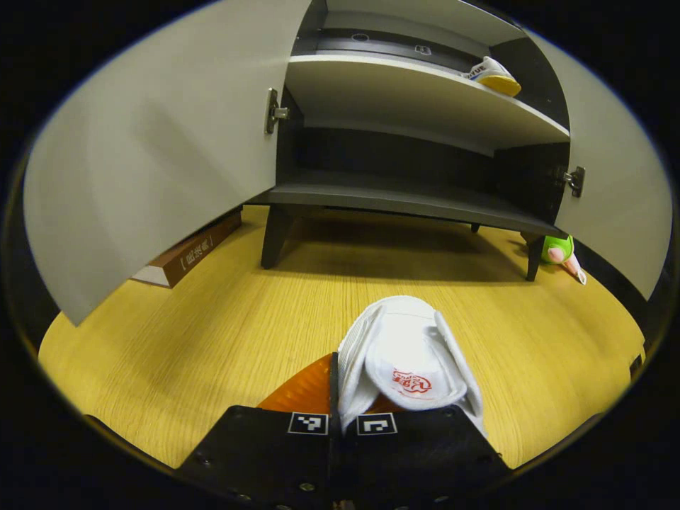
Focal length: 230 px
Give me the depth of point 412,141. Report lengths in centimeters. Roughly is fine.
42cm
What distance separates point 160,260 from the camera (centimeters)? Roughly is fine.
24cm
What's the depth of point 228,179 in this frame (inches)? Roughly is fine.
6in
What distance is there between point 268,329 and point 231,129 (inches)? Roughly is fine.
8in
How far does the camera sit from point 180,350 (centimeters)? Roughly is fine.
17cm
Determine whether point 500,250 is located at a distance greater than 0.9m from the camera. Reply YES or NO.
NO
